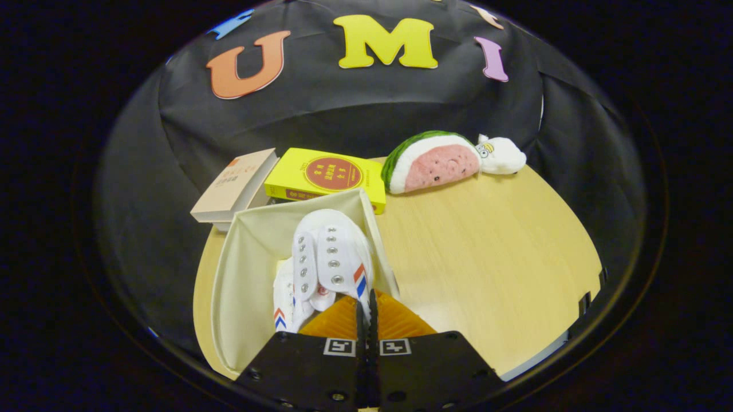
The depth of the spot at pixel <403, 86> is 18.6 in.
The camera is separated from the storage box seen at <240, 274> by 7.2 in.
Measured from the camera, the closer of the spot at pixel <507, 314> and the spot at pixel <449, 143> is the spot at pixel <507, 314>.
Of the spot at pixel <357, 119> and the spot at pixel <248, 181>, the one nearer the lens is the spot at pixel <248, 181>.
A straight line from the storage box seen at <240, 274> to the spot at pixel <507, 314> would be 16.6 in long.
The distance of the spot at pixel <357, 119> from the spot at pixel <248, 181> is about 16.1 in.
